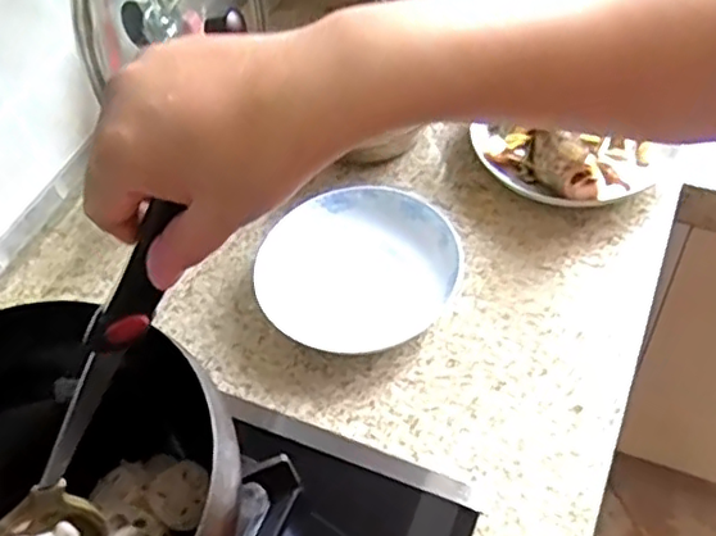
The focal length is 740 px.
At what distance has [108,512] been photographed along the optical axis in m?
0.540

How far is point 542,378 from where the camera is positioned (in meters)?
0.667

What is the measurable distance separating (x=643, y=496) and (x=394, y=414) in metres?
0.950

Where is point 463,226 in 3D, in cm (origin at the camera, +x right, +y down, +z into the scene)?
(11.1, -4.4, 78.0)

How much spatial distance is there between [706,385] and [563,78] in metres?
1.076

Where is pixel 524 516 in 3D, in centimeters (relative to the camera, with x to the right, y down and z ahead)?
(13.3, 19.9, 59.3)

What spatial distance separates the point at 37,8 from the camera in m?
0.699

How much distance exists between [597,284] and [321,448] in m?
0.309

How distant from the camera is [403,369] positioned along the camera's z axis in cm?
68.3

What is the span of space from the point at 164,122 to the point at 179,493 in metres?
0.363

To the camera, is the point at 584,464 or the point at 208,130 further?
the point at 584,464

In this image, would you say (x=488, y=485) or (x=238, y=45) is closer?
(x=238, y=45)

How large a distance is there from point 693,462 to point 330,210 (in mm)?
919

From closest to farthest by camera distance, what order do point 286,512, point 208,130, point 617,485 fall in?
point 208,130 < point 286,512 < point 617,485

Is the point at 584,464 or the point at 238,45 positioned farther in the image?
the point at 584,464

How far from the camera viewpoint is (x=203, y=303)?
75.7cm

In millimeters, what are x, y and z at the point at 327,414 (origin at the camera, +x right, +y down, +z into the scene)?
(-27, 132, 666)

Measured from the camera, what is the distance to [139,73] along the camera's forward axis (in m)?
0.272

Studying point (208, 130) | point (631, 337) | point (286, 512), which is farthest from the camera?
point (631, 337)

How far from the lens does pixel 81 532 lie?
465 millimetres

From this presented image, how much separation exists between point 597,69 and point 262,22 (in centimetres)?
66.9

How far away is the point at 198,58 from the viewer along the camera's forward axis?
0.273m

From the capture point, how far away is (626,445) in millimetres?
1323
